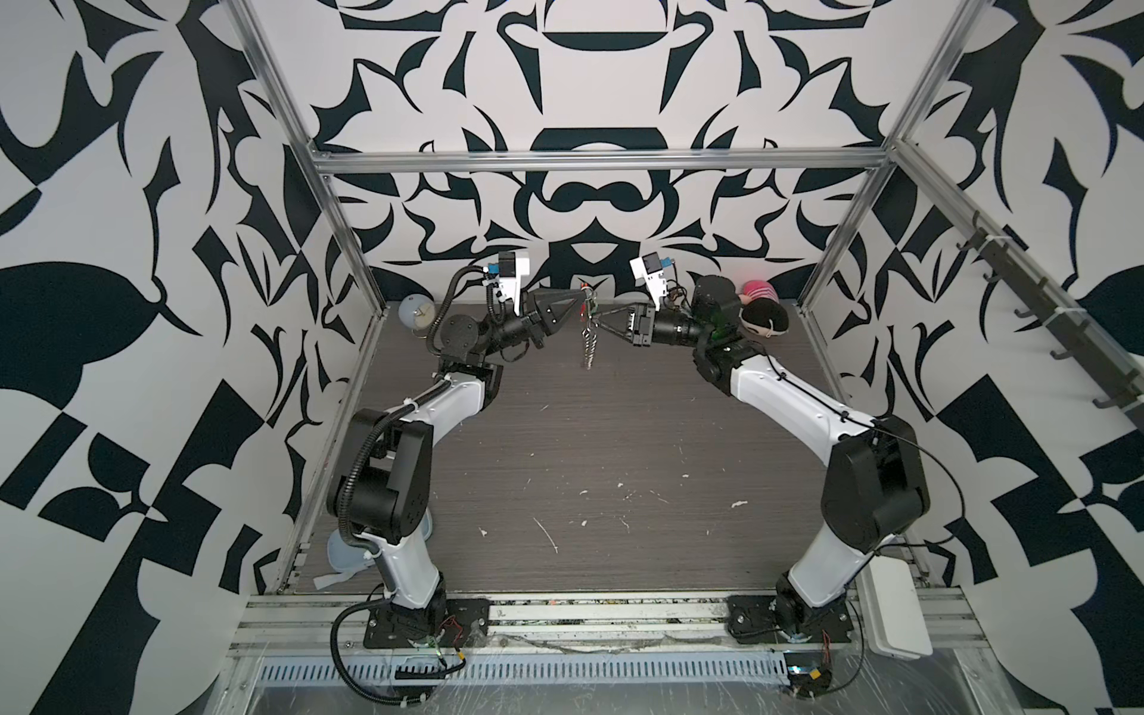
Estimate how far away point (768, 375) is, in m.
0.60
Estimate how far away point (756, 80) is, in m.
0.86
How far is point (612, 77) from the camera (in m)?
0.85
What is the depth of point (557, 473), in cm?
93.5
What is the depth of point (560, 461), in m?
0.95
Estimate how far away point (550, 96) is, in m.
0.88
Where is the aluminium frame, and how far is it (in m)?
(330, 161), 0.951 m
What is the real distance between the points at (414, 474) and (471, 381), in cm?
19.8
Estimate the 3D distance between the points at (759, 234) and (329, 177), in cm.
101.8
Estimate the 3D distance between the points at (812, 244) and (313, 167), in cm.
118.3
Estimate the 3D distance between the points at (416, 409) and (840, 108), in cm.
96.7
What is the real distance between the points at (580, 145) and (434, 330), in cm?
58.2
